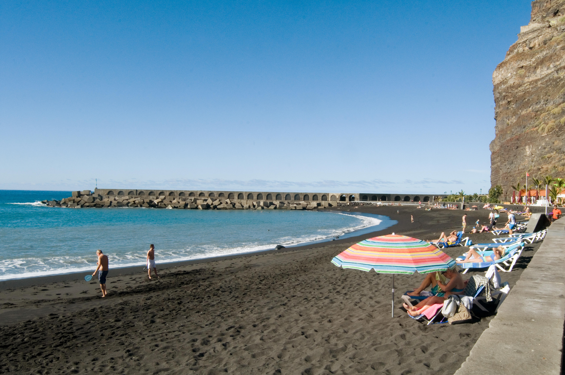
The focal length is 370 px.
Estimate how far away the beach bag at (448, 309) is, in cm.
552.7
